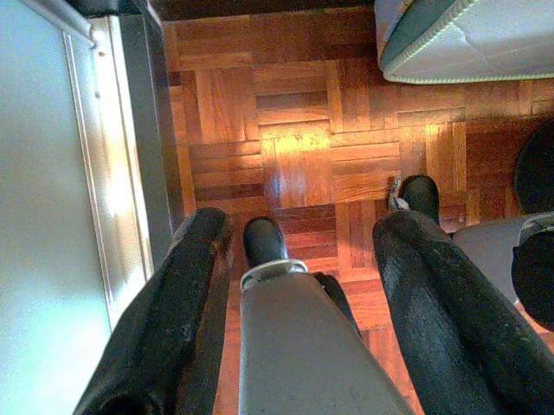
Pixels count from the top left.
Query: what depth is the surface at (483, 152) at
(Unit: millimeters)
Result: Approx. 658 millimeters.
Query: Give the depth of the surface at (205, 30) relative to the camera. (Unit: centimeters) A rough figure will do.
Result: Approx. 61 centimeters.
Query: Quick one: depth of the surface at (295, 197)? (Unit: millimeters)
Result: Approx. 651 millimeters.
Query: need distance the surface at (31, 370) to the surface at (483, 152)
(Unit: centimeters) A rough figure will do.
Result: Approx. 74 centimeters.
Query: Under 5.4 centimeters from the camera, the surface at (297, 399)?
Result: Nope.
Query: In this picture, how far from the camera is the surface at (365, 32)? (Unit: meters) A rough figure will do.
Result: Approx. 0.62 meters.
